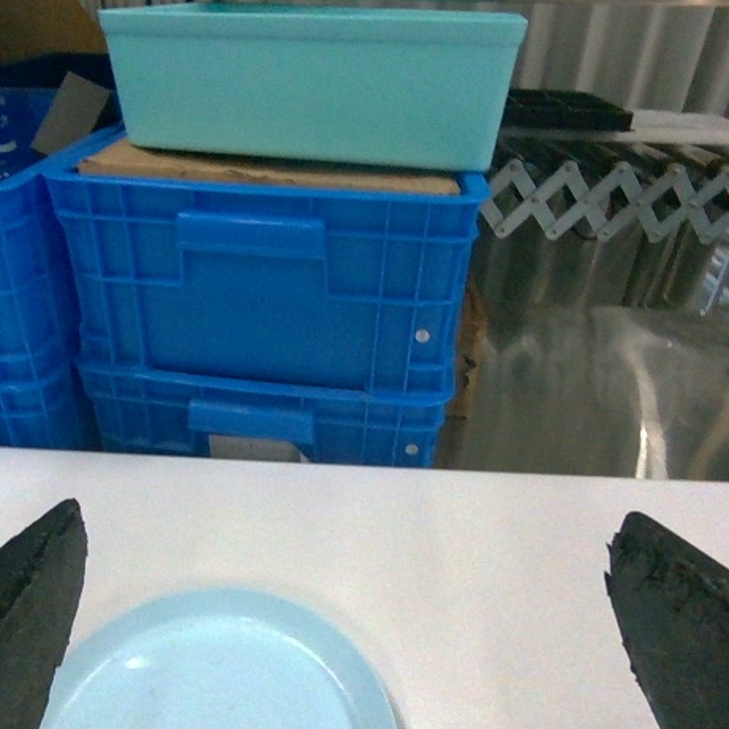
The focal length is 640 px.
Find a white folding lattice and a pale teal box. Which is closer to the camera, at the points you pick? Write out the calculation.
White folding lattice: pixel (630, 203), depth ≈ 128.6 cm
Pale teal box: pixel (313, 83), depth ≈ 46.5 cm
Comparison: 46.5 < 128.6
Closer to the camera: pale teal box
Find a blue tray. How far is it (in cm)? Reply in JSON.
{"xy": [220, 677], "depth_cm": 34.5}
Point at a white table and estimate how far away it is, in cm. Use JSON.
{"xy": [472, 543], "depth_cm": 43.7}
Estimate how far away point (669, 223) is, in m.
1.301
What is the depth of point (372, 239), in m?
0.442
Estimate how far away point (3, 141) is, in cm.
72.8
